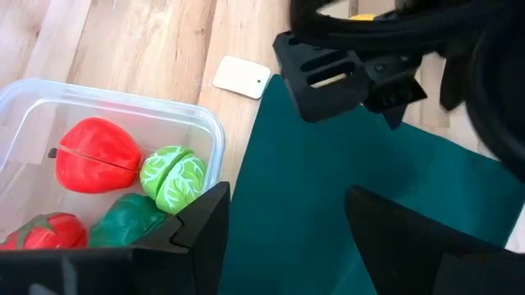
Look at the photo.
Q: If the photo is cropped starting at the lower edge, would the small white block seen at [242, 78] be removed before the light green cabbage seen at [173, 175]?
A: No.
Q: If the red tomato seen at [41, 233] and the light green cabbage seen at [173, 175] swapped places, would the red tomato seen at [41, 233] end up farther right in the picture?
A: Yes.
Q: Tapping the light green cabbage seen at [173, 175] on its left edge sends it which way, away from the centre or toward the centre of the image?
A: Toward the centre.
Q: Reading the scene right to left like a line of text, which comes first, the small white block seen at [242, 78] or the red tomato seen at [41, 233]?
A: The small white block.
